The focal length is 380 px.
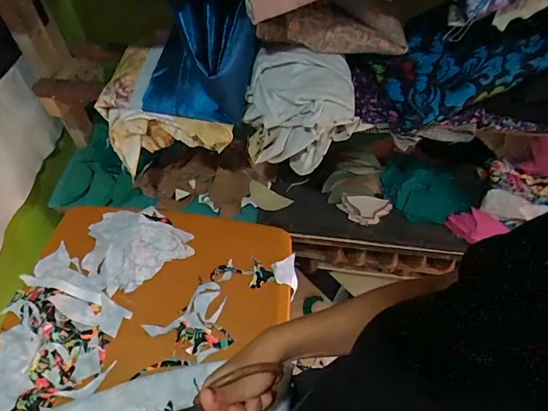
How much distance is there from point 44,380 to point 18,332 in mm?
100

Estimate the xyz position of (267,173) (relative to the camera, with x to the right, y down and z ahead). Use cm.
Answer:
(-1.8, -7.7, 91.0)

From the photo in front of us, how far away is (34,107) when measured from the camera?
866mm

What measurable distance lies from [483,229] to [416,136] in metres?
0.33

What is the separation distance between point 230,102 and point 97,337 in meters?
0.46

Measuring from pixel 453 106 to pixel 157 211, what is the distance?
56.2cm

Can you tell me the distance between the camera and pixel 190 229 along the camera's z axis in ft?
2.40

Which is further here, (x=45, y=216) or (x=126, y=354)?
(x=45, y=216)

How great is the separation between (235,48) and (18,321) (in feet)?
1.94

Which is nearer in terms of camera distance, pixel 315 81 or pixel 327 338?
pixel 327 338

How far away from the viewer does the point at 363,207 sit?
86.5 cm

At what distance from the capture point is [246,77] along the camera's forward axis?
656 millimetres

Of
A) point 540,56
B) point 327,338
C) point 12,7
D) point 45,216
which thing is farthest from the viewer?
point 45,216

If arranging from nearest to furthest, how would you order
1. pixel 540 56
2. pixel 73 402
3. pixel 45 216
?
1. pixel 73 402
2. pixel 540 56
3. pixel 45 216

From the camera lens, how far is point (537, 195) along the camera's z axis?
0.86 m

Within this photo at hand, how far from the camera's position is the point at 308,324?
1.343ft

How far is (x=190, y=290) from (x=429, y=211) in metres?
0.56

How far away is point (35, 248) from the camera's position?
3.077 feet

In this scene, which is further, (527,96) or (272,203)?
(272,203)

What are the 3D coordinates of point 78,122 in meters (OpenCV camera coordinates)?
(-0.508, -0.217, 0.947)

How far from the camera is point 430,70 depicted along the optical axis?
0.66 m

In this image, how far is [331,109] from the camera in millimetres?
633

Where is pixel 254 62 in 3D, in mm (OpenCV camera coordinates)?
(-36, -248, 659)
